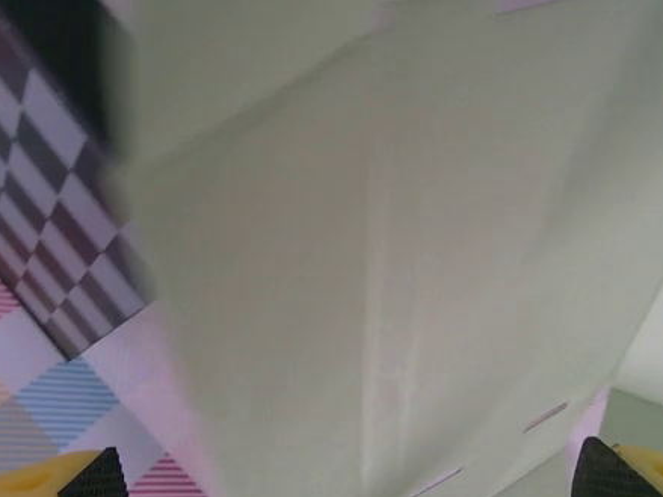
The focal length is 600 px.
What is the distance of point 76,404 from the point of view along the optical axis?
2.368 feet

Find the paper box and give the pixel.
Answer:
(468, 194)

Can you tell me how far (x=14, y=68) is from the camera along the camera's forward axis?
28.7 cm

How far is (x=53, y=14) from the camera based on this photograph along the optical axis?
273 mm

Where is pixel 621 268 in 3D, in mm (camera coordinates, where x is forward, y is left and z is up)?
(165, -82, -6)

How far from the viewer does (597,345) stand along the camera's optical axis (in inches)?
7.48

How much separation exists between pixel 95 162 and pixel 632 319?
0.240 m

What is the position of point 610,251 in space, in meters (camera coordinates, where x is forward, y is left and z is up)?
(0.159, -0.076, -0.001)

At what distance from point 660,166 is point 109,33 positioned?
247mm

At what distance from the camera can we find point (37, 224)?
1.292 feet

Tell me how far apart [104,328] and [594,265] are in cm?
36.0

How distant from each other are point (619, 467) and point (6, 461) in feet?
2.451

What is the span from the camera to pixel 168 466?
73.1cm

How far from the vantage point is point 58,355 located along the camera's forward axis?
0.735 metres

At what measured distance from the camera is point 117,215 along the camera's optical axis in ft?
1.001
